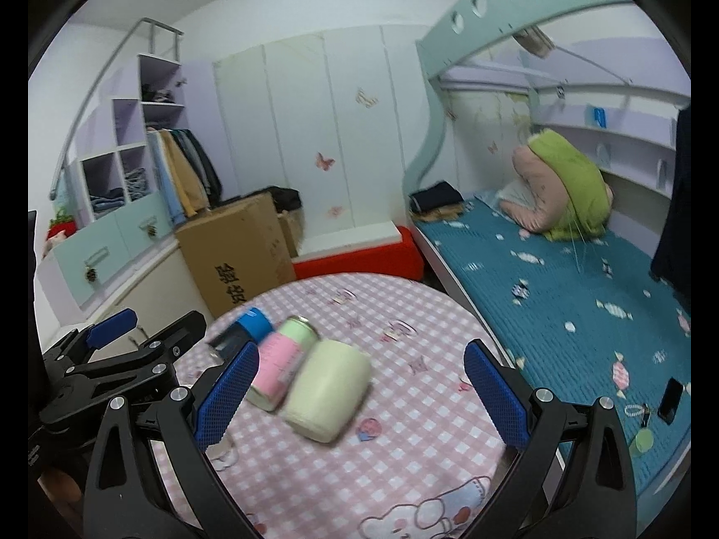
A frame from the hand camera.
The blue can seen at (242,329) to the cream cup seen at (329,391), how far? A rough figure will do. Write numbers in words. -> twenty centimetres
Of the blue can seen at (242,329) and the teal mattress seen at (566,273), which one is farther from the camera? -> the teal mattress
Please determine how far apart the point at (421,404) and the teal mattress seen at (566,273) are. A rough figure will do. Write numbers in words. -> ninety-six centimetres
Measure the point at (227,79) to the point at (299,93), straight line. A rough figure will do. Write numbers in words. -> fifty-four centimetres
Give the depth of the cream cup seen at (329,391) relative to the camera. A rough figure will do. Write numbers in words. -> twenty-four centimetres
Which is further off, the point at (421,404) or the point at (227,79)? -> the point at (227,79)
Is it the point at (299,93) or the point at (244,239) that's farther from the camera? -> the point at (299,93)
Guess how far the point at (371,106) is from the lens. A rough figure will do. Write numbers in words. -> one hundred forty-one centimetres
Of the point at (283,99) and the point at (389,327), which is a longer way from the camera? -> the point at (283,99)
